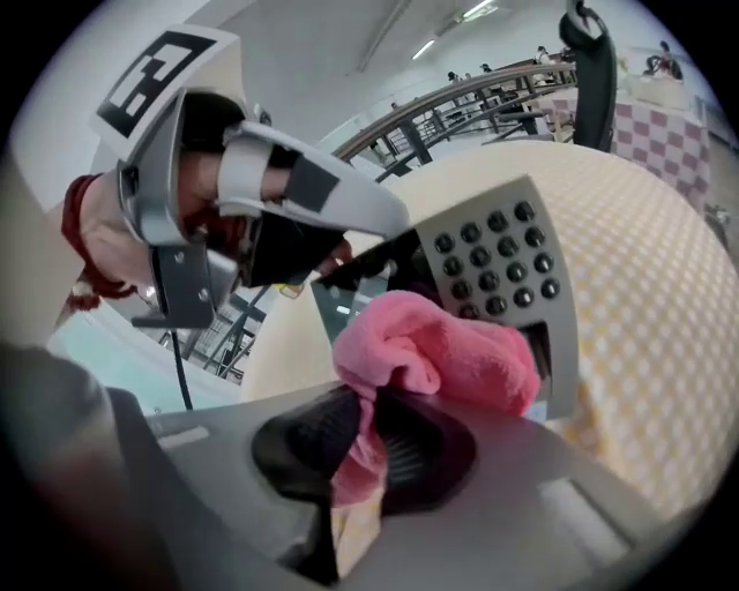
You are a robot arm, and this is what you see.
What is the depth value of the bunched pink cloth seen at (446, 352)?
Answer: roughly 0.067 meters
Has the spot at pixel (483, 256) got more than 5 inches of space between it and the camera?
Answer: nope
